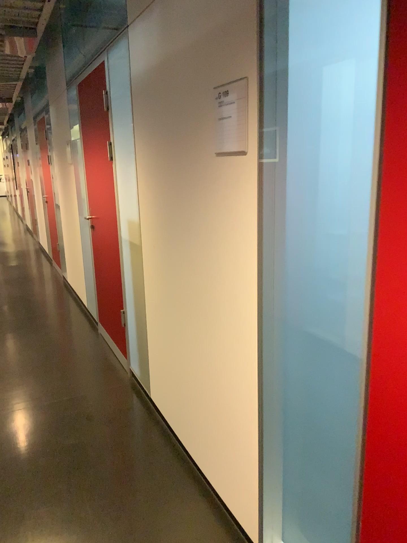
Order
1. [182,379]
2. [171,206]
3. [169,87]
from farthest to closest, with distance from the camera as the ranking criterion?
[182,379], [171,206], [169,87]

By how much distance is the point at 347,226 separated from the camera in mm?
1150

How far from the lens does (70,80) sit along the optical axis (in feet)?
13.4

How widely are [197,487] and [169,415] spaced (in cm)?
47

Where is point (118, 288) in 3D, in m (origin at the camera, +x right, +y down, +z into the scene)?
(-0.58, 0.16, 3.14)

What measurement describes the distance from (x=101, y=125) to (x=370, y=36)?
279 cm

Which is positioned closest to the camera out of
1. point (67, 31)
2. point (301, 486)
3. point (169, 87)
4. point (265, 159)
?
point (265, 159)

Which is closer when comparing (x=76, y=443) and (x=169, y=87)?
(x=169, y=87)

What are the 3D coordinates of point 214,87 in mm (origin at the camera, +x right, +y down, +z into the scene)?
(39, -610, 1542)

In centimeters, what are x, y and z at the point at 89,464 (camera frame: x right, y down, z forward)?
(-57, 100, 226)

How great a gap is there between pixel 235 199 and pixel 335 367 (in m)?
0.61

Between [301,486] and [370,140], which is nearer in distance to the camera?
[370,140]

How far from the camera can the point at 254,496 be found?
5.37 feet

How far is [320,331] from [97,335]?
2974 millimetres

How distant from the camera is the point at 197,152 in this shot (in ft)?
5.68

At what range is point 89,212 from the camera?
3.86 m

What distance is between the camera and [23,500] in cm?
203

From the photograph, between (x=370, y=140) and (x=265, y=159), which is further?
(x=265, y=159)

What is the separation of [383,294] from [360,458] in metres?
0.42

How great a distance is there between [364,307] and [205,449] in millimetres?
1284

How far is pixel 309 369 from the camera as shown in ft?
4.59

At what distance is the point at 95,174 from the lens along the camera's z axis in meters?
3.68

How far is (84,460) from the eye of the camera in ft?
7.52
